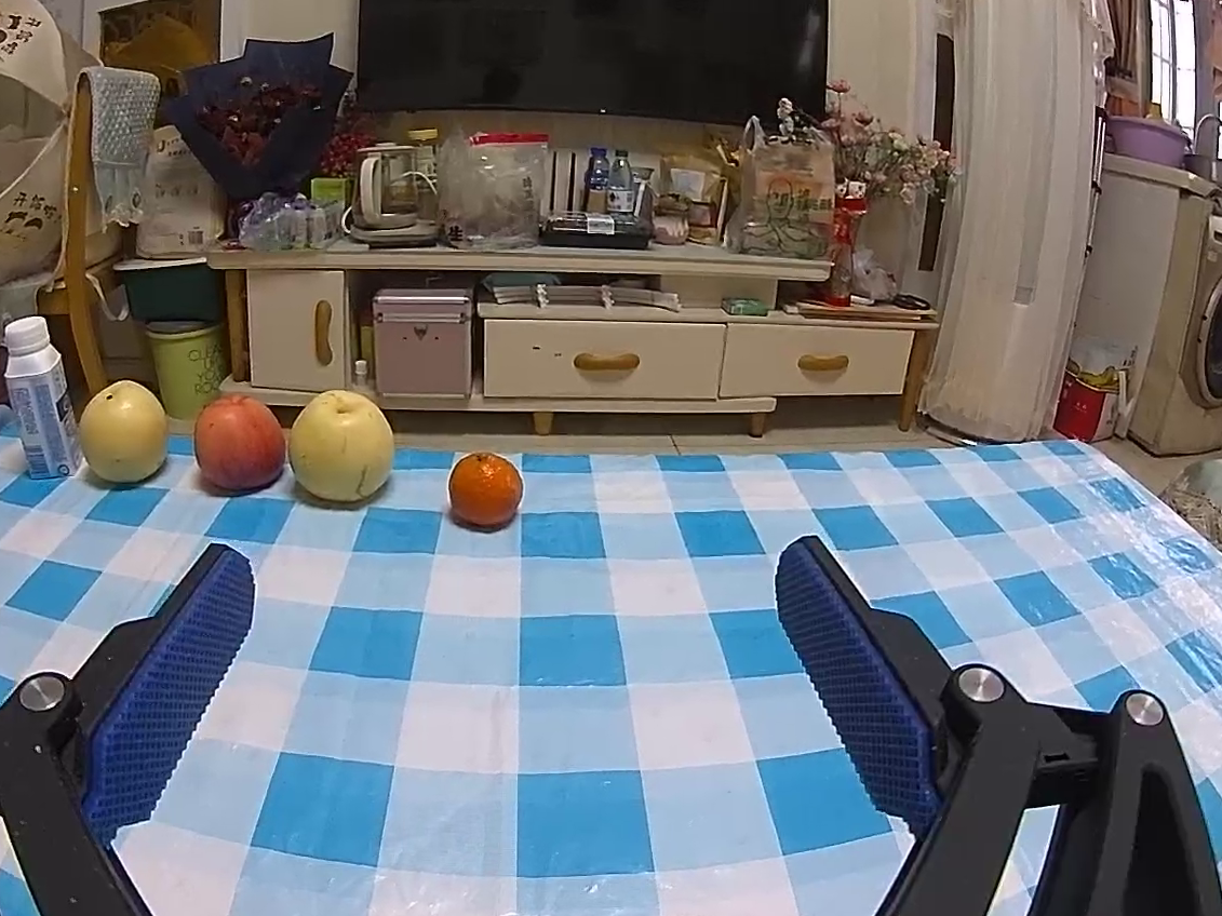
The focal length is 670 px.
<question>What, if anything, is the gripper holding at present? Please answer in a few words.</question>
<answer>Nothing at all</answer>
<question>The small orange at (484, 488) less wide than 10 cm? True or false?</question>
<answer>True</answer>
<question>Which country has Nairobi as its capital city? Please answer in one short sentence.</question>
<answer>Nairobi is the capital city of Kenya.</answer>
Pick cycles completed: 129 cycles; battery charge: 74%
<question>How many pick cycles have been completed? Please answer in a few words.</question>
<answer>129 cycles</answer>
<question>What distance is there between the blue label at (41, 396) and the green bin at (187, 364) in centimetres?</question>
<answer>119.2 cm</answer>
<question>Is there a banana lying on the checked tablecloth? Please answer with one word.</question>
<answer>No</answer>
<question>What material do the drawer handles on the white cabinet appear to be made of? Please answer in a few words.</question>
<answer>Light brown wood</answer>
